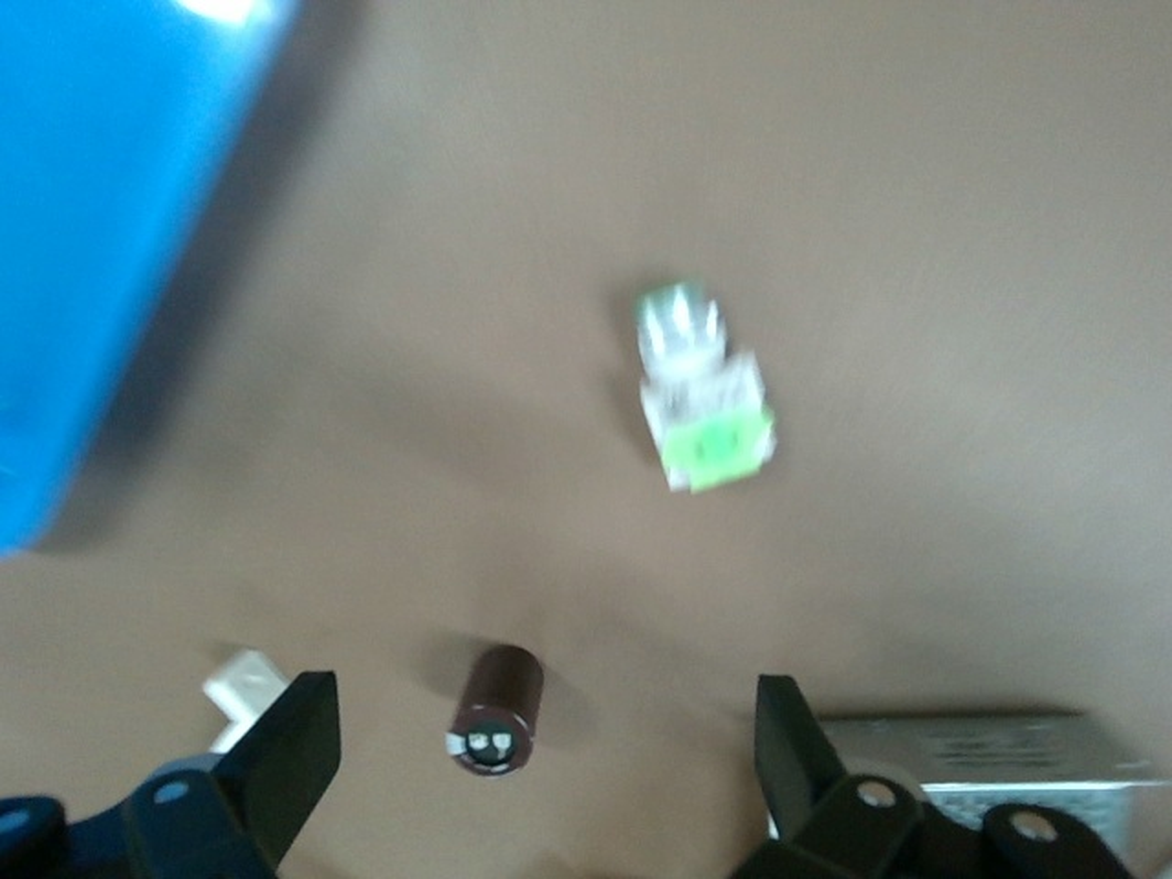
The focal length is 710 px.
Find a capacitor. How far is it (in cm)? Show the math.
Position in the image: (495, 707)
Edge pixels: (478, 773), (524, 649)
Apparent size = √((524 − 478)² + (773 − 649)²) = 132 px
Real size ≈ 4.8 cm
Depth = focal length × real size ÷ apparent size = 710 × 4.8 ÷ 132 = 25.8 cm
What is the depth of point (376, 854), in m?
0.304
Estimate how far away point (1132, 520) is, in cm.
25.3
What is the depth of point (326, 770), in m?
0.145
